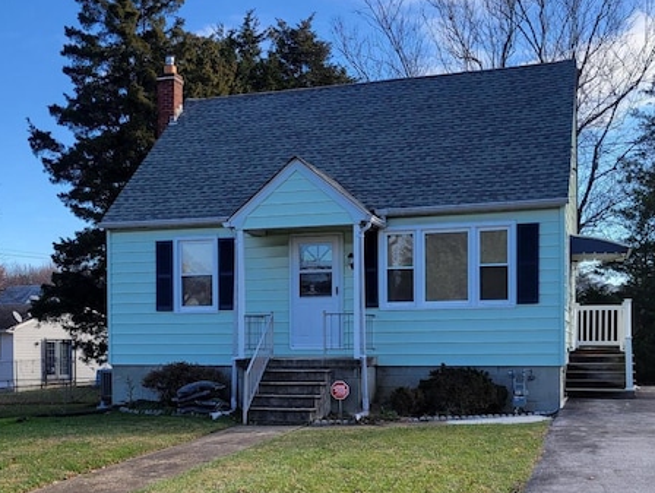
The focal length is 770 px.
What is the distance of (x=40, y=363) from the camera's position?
36.8 meters

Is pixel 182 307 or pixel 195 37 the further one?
pixel 195 37

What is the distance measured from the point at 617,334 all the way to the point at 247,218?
9868mm

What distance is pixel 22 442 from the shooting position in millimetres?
10208

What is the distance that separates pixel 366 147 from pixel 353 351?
436cm

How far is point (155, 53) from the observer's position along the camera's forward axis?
25.0 meters

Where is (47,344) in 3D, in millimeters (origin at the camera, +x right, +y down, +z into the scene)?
(-13822, 4837, 37612)

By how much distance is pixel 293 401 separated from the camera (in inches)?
497

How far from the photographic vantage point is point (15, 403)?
21353 millimetres

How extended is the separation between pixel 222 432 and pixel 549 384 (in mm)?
5632

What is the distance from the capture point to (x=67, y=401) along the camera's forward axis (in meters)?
21.2

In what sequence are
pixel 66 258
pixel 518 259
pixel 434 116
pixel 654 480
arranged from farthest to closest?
1. pixel 66 258
2. pixel 434 116
3. pixel 518 259
4. pixel 654 480

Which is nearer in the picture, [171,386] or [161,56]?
[171,386]

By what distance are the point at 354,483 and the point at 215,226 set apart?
849cm

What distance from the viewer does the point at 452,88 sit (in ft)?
54.2

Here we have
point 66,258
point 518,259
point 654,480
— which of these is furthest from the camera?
point 66,258

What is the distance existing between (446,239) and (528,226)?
1442 millimetres

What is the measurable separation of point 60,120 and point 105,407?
1215 centimetres

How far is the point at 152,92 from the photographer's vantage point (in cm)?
2400

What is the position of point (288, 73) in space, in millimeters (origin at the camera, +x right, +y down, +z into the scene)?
(-1661, -7379, 32976)

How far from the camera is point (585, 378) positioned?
15556mm

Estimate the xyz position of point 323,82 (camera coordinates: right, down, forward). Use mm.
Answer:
(-152, -6653, 31333)

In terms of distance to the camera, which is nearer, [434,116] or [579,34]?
[434,116]
